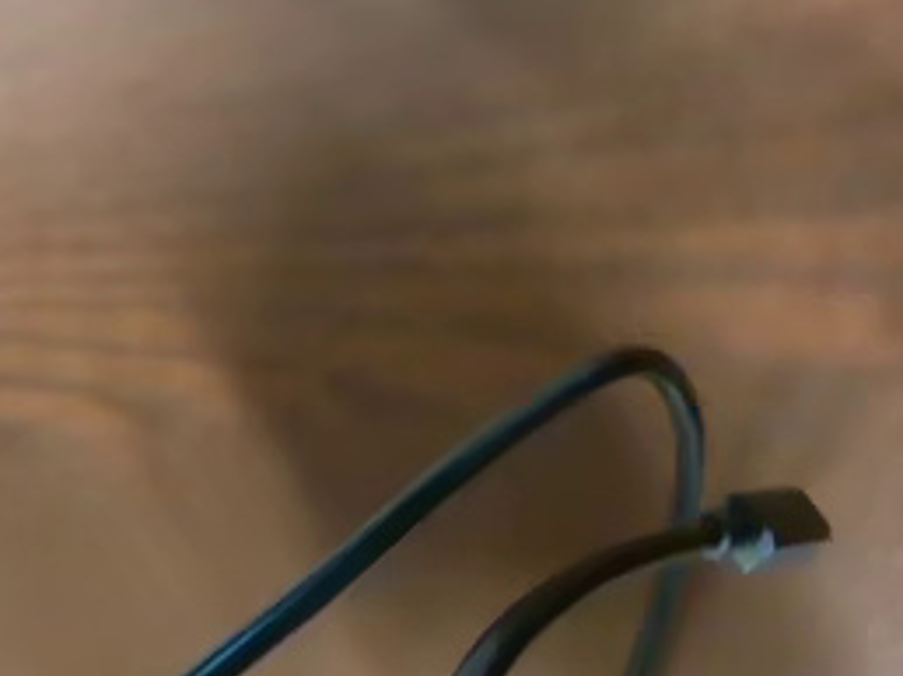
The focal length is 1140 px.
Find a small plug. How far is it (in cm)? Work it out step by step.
Pixel: (775, 523)
Opposite edges: (727, 534), (828, 524)
Apparent span = √((828 - 727)² + (534 - 524)²) = 101 px
Real span ≈ 2.0 cm
Distance from the camera = focal length · real span / apparent span = 1140 · 2.0 / 101 = 22.6 cm
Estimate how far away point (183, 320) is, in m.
0.349
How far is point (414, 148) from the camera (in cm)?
30.0
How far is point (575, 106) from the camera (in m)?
0.271
